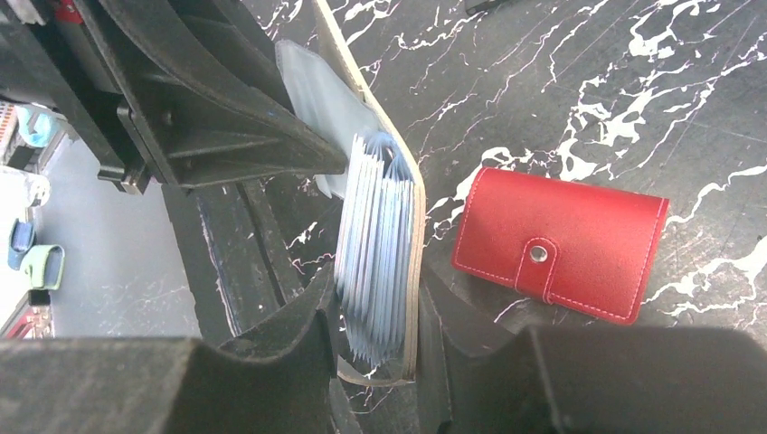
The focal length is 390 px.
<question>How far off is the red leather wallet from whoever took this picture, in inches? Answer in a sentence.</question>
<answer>The red leather wallet appears at a camera distance of 8.5 inches.</answer>
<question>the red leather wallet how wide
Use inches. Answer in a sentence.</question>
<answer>In reality, the red leather wallet is 2.7 inches wide.</answer>
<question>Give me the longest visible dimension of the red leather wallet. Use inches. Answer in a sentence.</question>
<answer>The length of the red leather wallet is about 4.0 inches.</answer>
